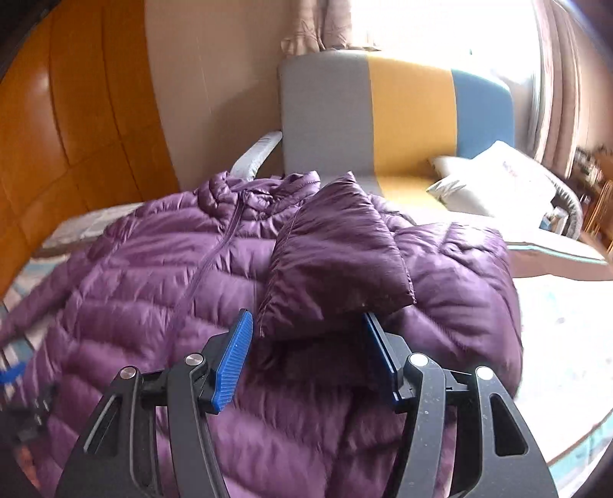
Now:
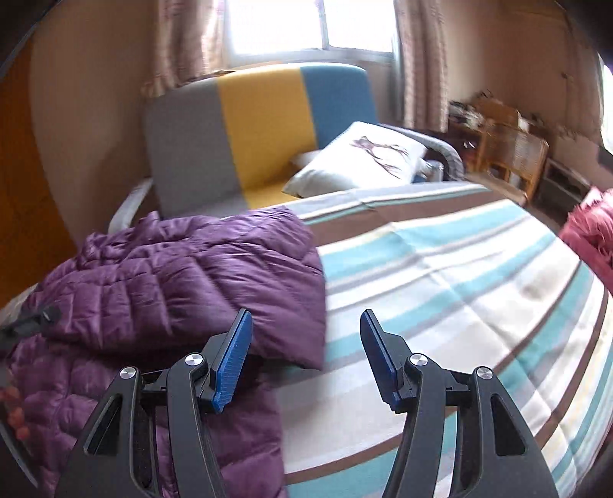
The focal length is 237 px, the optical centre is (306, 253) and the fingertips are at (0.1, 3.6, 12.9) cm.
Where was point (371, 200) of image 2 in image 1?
[531, 242]
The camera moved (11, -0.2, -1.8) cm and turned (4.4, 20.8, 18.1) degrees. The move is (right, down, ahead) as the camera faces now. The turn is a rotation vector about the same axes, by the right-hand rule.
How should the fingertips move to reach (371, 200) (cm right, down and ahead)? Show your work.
Same point in image 1: (531, 242)
Lens distortion: too large to triangulate
Depth by eye ≈ 34.7 cm
Right of the camera ≈ 10.0 cm
Down from the camera ≈ -8.1 cm
Offset = (right, down, depth) − fingertips = (10.0, -8.1, 34.7) − (0.1, 3.6, 12.9) = (9.9, -11.7, 21.8) cm
If I closed now, would that point be between the fingertips? no
